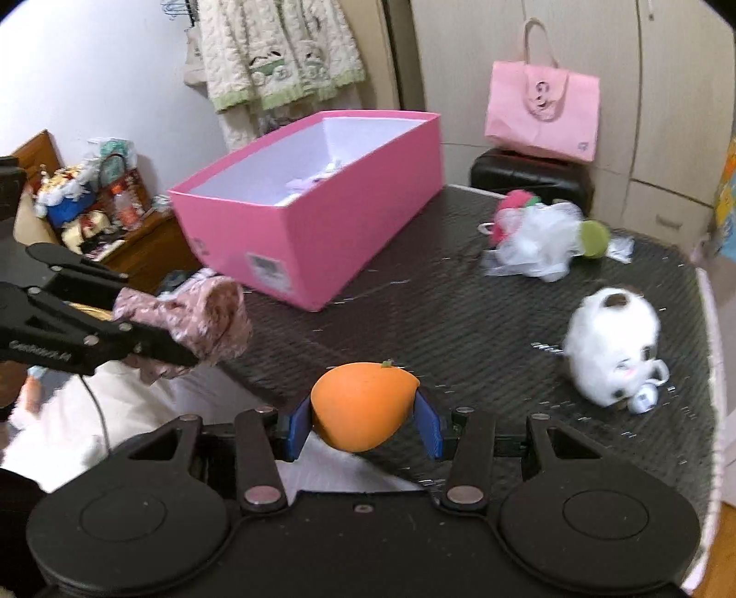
Input: Point to the pink tote bag, then give the depth in inches.
Output: <543, 113>, 27.5 inches
Input: The point at <361, 89> — depth? Answer in inches. Just the number.
Output: 44.6
Input: Point to the orange foam fruit.
Output: <361, 405>
